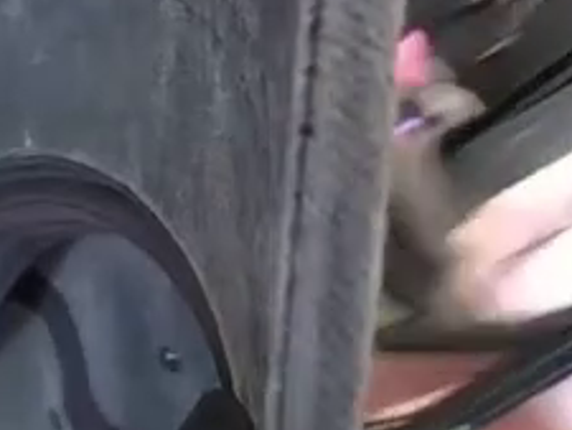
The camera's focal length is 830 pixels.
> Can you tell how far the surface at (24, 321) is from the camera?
Around 6.4 inches
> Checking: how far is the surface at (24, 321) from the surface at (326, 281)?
Around 4.5 inches
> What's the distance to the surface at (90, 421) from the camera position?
Around 6.2 inches
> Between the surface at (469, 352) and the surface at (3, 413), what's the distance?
Around 23.4 inches
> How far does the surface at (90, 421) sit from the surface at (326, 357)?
Around 4.2 inches
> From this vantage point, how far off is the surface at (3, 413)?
Around 6.3 inches
